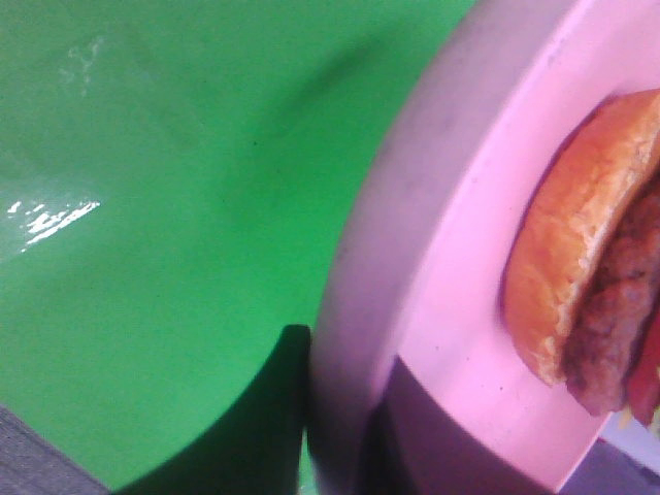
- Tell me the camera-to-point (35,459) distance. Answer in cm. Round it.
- approx. 22 centimetres
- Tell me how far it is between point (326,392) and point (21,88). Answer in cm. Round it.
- approx. 16 centimetres
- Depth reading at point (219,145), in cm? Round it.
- approx. 22 centimetres
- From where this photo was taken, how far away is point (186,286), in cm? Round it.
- approx. 24 centimetres
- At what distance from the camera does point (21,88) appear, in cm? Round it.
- approx. 18 centimetres
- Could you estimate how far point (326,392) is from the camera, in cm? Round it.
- approx. 9 centimetres
